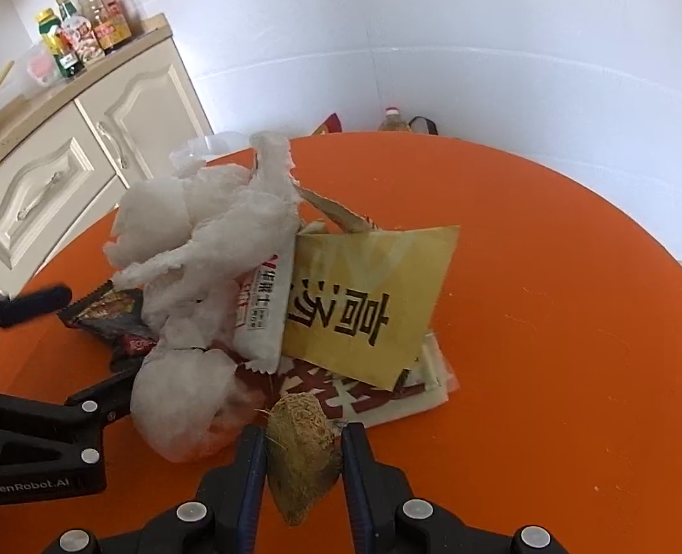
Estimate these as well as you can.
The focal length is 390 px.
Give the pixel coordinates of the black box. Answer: I can't answer that: there isn't a black box in the photo.
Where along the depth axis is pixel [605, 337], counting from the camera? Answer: 15.6 centimeters.
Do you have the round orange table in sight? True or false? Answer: True.
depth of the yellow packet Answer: 16.2 centimeters.
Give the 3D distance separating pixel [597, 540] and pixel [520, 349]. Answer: 9.0 centimeters.
